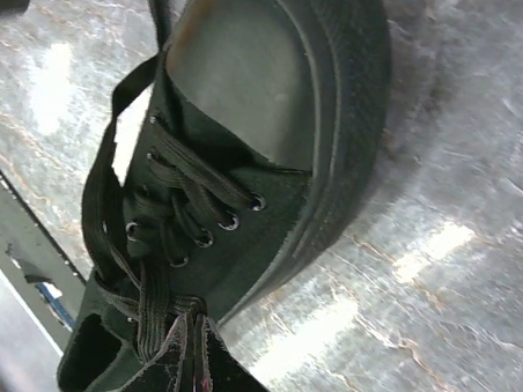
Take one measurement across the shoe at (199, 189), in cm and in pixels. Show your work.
Real span ≈ 10.4 cm
Edges: (89, 174), (353, 211)
Apparent span = √((353 - 89)² + (211 - 174)²) = 267 px
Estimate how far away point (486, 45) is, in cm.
12.8
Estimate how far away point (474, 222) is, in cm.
15.0
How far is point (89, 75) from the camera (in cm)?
24.7
